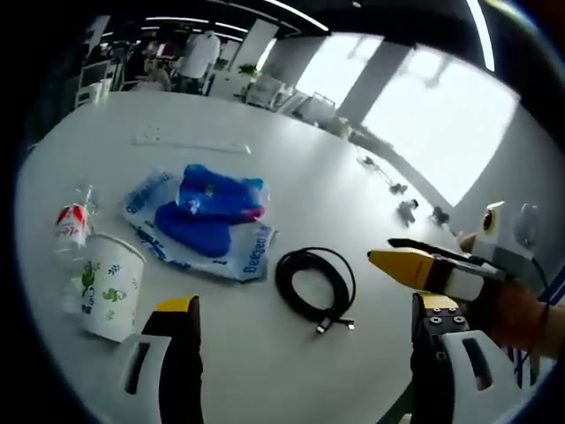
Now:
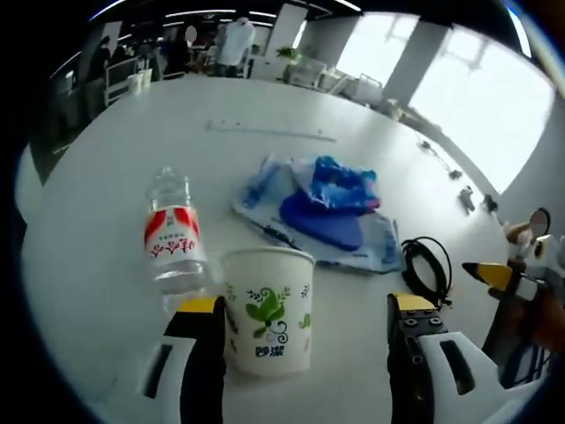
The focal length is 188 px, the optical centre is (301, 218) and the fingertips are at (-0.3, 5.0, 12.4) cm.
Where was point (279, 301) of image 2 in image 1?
[93, 272]
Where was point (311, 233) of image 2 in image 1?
[175, 237]
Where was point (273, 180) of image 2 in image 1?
[160, 189]
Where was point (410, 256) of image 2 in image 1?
[292, 268]
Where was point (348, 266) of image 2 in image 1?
[200, 270]
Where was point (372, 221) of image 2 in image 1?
[249, 229]
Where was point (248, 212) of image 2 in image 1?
[129, 215]
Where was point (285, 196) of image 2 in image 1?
[165, 203]
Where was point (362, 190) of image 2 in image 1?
[246, 199]
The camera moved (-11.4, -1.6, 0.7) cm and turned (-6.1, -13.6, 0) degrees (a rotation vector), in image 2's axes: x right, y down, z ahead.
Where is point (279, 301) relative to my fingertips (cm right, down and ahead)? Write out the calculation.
Same point in image 1: (93, 272)
Lens distortion: too large to triangulate
Depth by eye ~ 9.9 cm
Right of the camera ~ -1.2 cm
Down from the camera ~ 4.8 cm
Offset = (right, down, depth) - fingertips = (-1.2, 4.8, 9.9) - (-0.3, 5.0, 12.4) = (-0.9, -0.2, -2.5) cm
Is that point where the fingertips would close? maybe
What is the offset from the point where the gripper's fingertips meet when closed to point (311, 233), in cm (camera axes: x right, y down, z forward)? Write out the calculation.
Same point in image 1: (175, 237)
Lens distortion: too large to triangulate
Depth by eye ~ 21.1 cm
Right of the camera = (x - centre x) * depth / focal length = (311 - 301) * 21.1 / 188 = 1.1 cm
Down from the camera = (y - centre y) * depth / focal length = (233 - 218) * 21.1 / 188 = 1.7 cm
Offset = (right, down, depth) - fingertips = (1.1, 1.7, 21.1) - (-0.3, 5.0, 12.4) = (1.4, -3.3, 8.7) cm
Is that point where the fingertips would close? no
